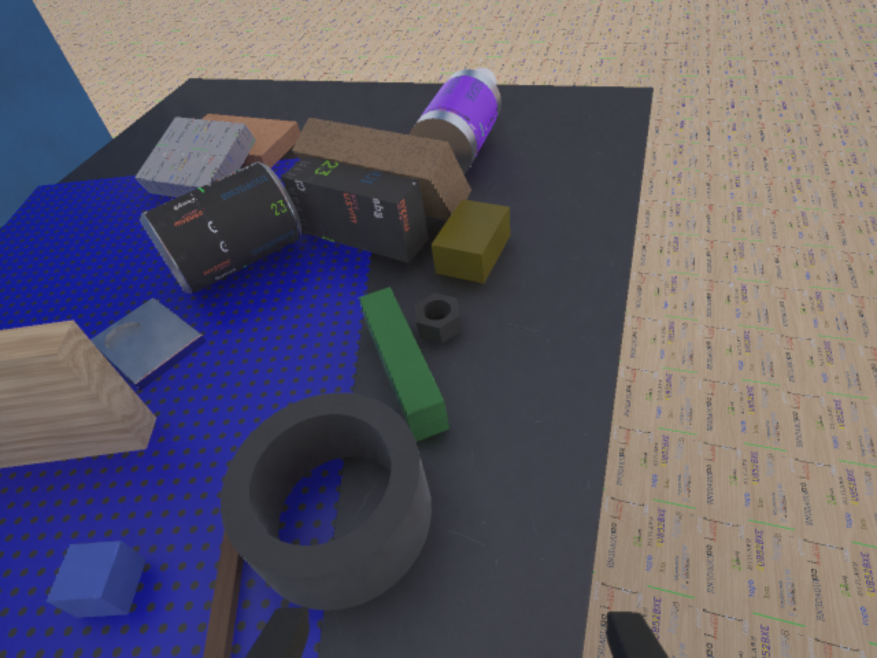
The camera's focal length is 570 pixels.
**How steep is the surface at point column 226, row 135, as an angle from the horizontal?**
16 deg.

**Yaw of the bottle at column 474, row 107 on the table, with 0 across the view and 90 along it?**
70 deg.

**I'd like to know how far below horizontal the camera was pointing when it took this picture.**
47 deg.

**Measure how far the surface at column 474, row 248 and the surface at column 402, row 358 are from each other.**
0.12 meters.

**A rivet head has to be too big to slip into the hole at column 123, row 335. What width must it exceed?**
0.03 meters.

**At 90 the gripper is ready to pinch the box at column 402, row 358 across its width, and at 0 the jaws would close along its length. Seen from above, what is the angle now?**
68 deg.

